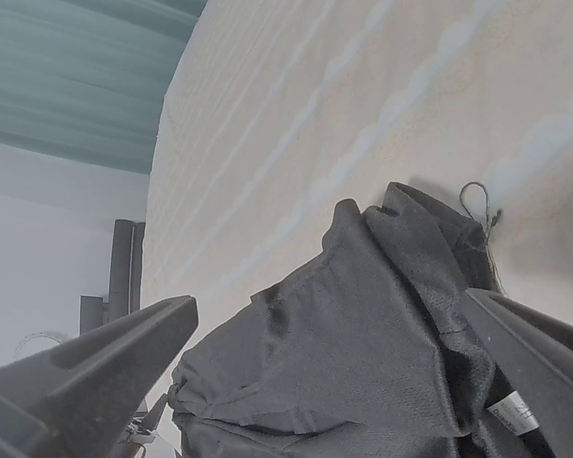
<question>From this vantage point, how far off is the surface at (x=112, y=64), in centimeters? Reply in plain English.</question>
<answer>Along the camera's viewing axis, the surface at (x=112, y=64) is 141.0 cm out.</answer>
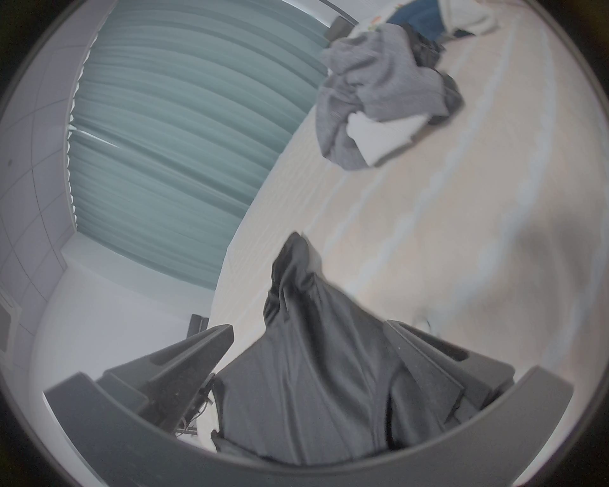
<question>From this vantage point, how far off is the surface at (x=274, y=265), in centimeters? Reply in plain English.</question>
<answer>Along the camera's viewing axis, the surface at (x=274, y=265) is 27.7 cm out.</answer>
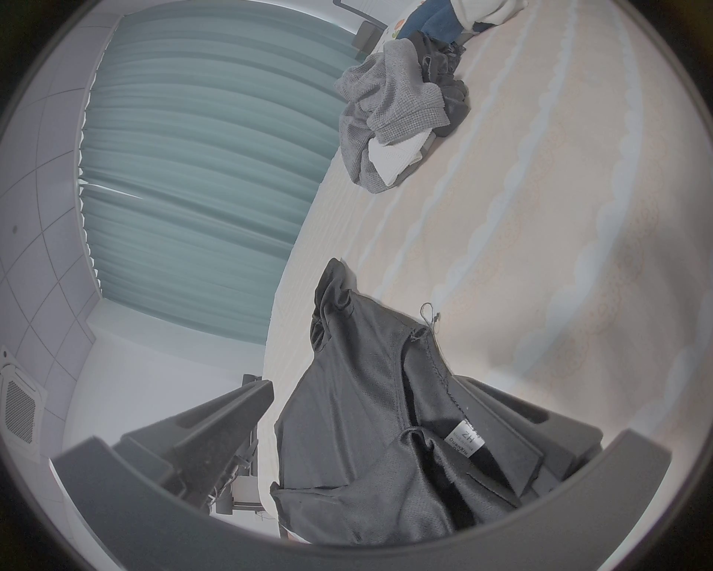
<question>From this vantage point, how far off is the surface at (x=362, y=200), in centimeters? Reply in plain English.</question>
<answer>Along the camera's viewing axis, the surface at (x=362, y=200) is 36.2 cm out.</answer>
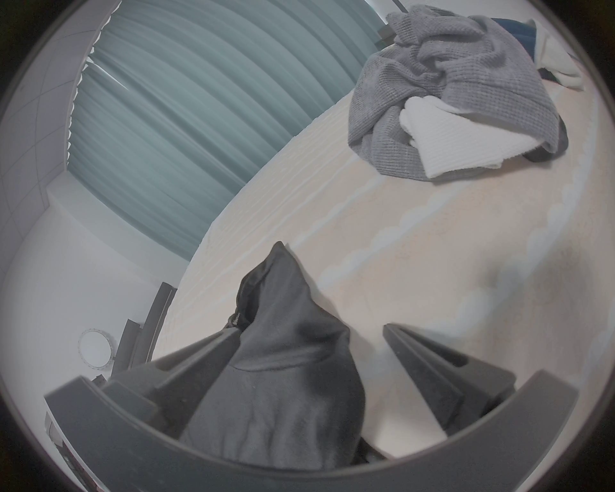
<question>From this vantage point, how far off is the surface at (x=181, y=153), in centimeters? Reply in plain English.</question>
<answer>Along the camera's viewing axis, the surface at (x=181, y=153) is 111.3 cm out.</answer>
